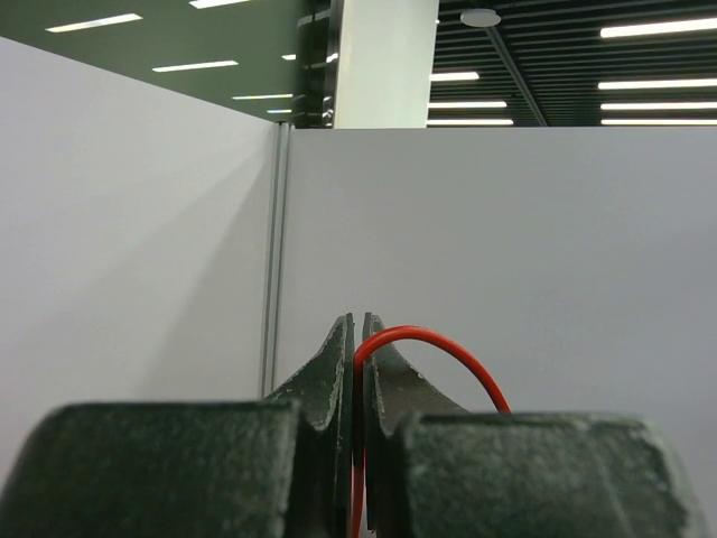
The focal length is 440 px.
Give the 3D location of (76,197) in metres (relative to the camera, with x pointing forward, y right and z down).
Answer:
(0.604, -0.401, -0.102)

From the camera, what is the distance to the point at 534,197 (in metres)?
0.733

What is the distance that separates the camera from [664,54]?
3.096 m

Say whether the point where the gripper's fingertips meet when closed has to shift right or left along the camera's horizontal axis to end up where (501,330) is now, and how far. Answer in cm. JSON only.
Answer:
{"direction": "right", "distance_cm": 23.9}

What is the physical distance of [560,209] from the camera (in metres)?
0.717

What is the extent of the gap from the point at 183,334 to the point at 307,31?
3218mm

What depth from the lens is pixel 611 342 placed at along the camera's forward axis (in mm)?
691

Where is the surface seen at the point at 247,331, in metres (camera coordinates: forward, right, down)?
(0.947, -0.255, 0.130)

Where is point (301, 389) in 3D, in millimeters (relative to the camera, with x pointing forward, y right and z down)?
(85, -12, 23)

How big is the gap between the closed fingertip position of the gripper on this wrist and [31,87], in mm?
623

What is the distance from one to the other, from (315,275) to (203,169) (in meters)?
0.301

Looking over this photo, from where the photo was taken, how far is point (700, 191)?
25.08 inches

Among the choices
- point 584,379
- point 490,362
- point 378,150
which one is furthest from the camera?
point 378,150

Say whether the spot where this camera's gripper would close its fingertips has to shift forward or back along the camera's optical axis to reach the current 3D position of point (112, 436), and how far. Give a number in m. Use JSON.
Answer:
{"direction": "back", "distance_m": 0.117}

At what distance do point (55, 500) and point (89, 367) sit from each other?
74.6 centimetres

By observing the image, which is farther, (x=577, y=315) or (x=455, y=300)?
(x=455, y=300)

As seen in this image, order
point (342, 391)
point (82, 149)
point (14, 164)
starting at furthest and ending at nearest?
point (82, 149), point (14, 164), point (342, 391)

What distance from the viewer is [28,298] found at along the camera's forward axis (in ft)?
1.864

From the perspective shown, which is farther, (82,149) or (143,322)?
(143,322)

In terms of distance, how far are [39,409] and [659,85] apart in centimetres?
429.9

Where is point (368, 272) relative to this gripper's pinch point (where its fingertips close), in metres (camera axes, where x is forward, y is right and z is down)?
(0.721, 0.008, -0.015)

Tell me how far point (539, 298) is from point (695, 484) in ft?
1.137

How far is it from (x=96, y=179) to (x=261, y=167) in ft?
1.142

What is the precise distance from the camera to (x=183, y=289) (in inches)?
30.87

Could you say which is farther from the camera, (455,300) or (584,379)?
(455,300)

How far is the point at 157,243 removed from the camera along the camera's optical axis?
0.726 m

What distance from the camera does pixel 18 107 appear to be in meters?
0.532
